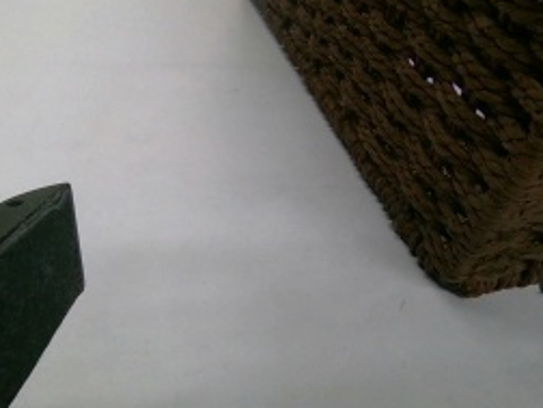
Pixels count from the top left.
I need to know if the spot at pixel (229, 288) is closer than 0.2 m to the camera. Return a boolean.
true
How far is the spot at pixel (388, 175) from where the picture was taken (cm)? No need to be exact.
17
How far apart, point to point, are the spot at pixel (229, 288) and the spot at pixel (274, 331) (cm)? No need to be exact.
2
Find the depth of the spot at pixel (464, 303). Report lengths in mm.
159
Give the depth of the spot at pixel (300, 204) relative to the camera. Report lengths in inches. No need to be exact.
7
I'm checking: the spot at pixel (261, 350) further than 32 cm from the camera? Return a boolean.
false
